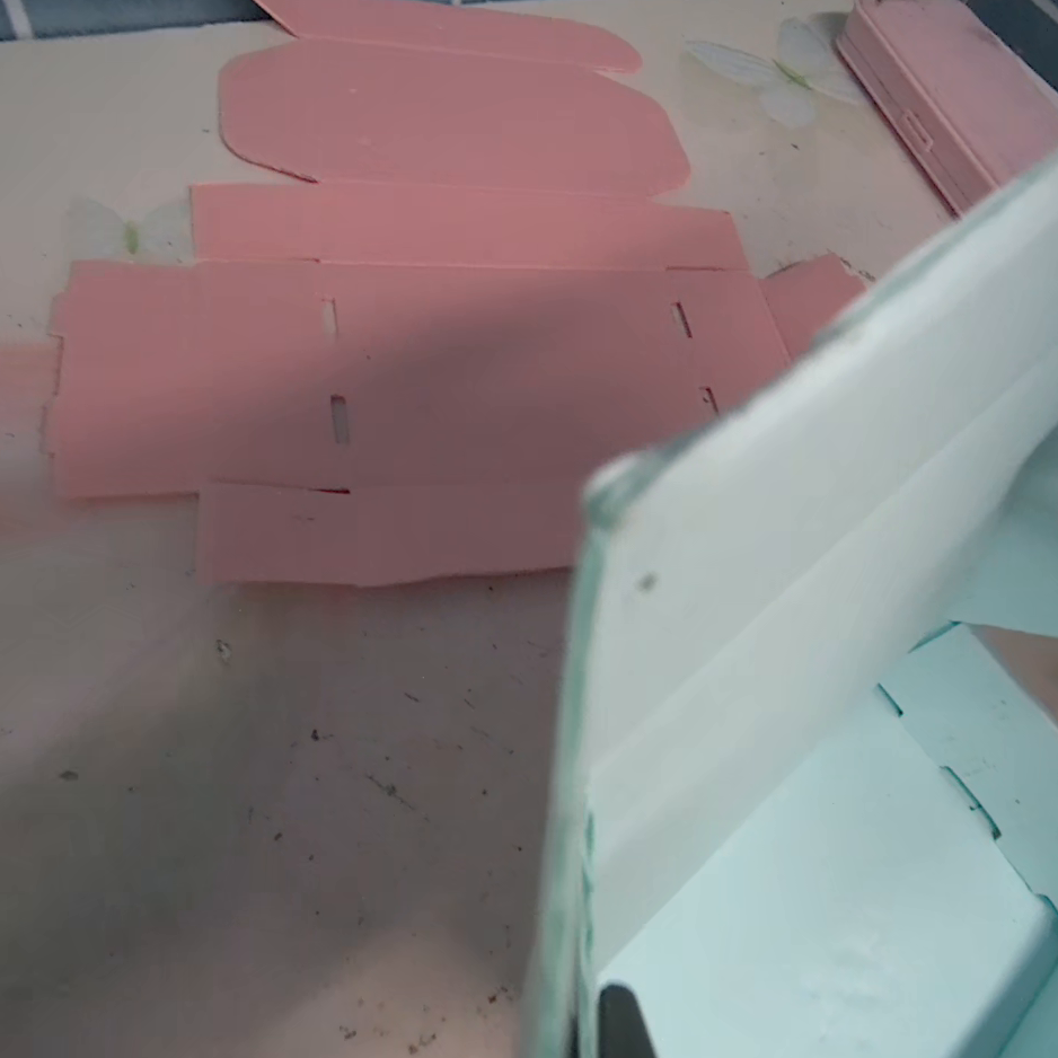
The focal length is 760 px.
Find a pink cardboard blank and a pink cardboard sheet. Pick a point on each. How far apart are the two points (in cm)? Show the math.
Pink cardboard blank: pixel (343, 17), depth: about 37.3 cm
Pink cardboard sheet: pixel (343, 223), depth: about 31.2 cm
Gap across the image: about 12.3 cm
Depth gap = 37.3 - 31.2 = 6.1 cm
Distance = sqrt(gap across the image^2 + depth gap^2) = sqrt(12.3^2 + 6.1^2) = 13.7 cm
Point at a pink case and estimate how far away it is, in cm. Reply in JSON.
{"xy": [975, 120], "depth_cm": 41.6}
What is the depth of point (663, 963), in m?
0.210
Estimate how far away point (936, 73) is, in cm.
42.9
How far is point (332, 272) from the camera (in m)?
0.299
